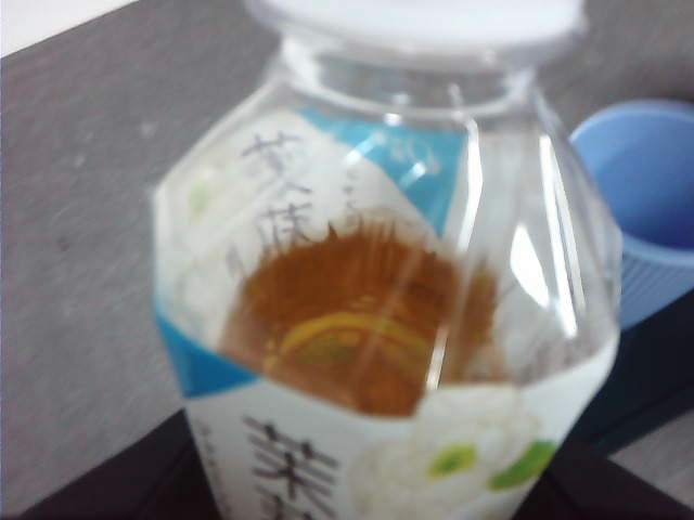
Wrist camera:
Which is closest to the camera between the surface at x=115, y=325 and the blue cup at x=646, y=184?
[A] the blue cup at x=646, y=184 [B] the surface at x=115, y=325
[A]

